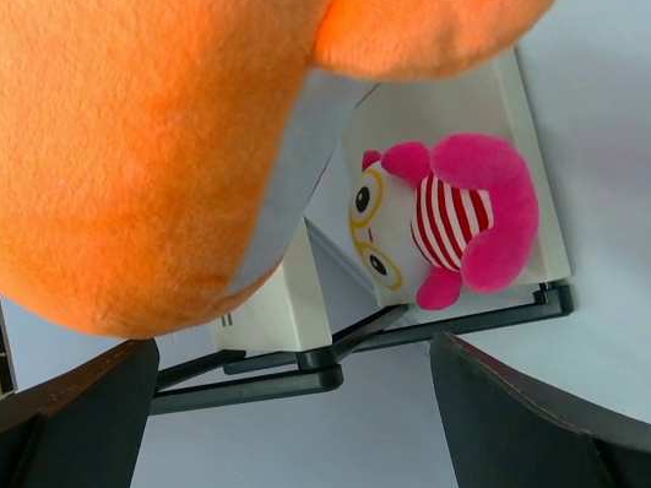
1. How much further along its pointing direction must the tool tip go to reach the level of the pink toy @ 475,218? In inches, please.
6.6 in
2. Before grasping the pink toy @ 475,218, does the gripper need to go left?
no
